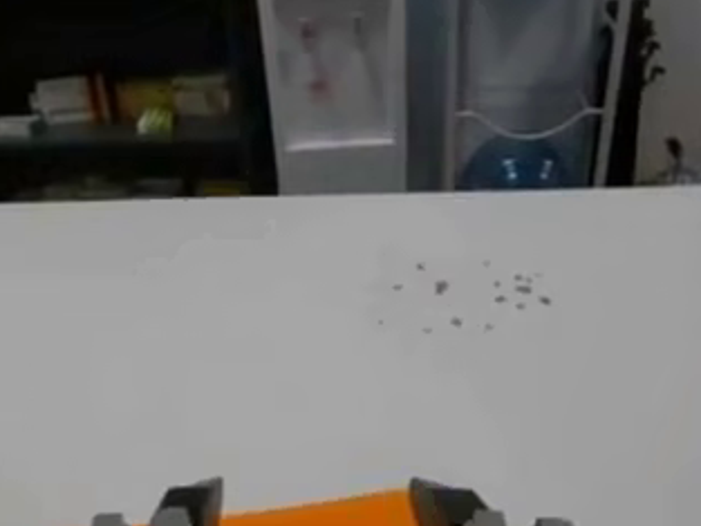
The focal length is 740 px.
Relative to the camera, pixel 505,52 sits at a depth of 192.2 centimetres.
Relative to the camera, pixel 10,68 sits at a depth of 199.4 centimetres.
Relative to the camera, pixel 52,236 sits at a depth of 62.7 centimetres.
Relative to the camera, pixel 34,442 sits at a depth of 40.3 centimetres.
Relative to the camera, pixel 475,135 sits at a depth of 185.1 centimetres.
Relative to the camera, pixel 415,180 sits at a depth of 210.7 centimetres.
